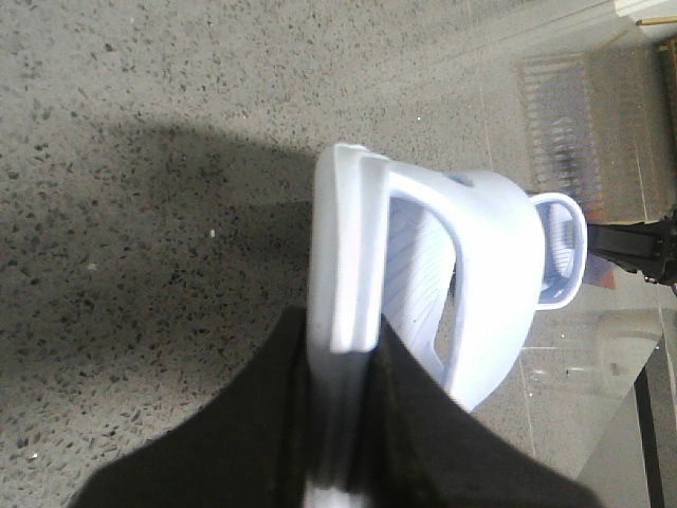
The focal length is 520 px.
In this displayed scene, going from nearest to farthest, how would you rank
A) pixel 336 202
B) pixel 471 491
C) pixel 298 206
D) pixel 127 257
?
pixel 471 491 → pixel 336 202 → pixel 127 257 → pixel 298 206

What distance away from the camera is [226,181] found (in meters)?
0.227

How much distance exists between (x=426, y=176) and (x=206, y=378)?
0.403ft

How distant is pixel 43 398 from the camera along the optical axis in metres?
0.162

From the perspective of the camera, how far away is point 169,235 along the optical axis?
203 mm

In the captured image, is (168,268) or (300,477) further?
(168,268)

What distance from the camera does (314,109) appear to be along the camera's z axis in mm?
279

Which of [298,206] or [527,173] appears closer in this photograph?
[298,206]

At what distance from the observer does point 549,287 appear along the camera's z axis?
0.481 m

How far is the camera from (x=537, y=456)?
1.503 ft

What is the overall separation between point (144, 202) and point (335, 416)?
127 millimetres

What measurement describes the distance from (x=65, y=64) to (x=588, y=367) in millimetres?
603

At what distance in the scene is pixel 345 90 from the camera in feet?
0.992

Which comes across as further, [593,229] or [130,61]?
[593,229]

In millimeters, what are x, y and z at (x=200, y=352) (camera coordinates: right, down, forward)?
(-55, 49, 207)

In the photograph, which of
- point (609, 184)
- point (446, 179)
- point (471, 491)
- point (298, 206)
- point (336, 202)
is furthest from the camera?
point (609, 184)

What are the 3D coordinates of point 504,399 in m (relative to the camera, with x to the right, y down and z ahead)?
(0.132, 0.136, 0.419)

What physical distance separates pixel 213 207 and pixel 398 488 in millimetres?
172

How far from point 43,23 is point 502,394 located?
390 mm

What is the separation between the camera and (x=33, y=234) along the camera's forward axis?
16.5cm

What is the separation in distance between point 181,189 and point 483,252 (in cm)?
12.0

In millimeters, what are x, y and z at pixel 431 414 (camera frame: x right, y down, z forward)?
(13, 27, 77)

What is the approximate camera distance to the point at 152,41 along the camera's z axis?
207 millimetres
